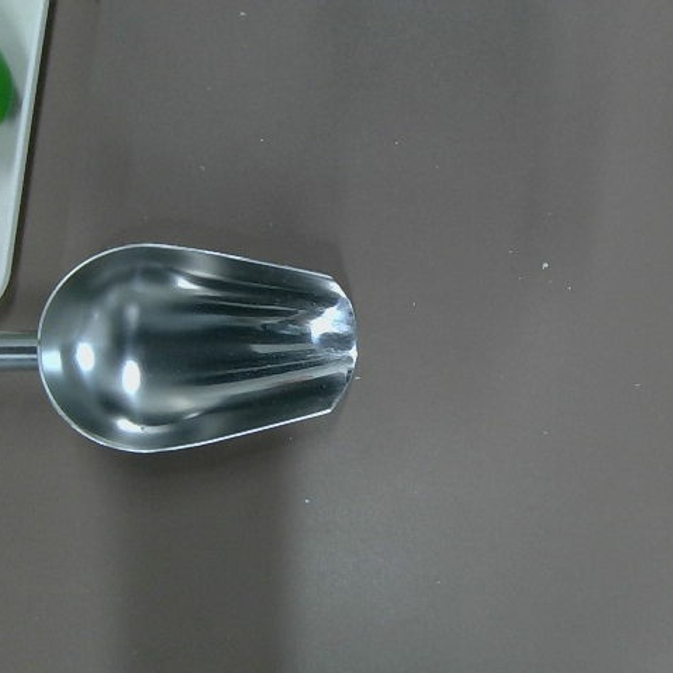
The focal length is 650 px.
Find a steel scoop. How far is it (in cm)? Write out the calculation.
Location: (166, 347)
Edges: (140, 244), (140, 450)
Size in pixels = 450 − 244 = 206 px
Physical size ≈ 10.0 cm
Depth = focal length × physical size ÷ size in pixels = 650 × 10.0 ÷ 206 = 31.6 cm
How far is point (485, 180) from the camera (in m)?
0.336
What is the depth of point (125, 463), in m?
0.348
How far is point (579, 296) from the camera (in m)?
0.339
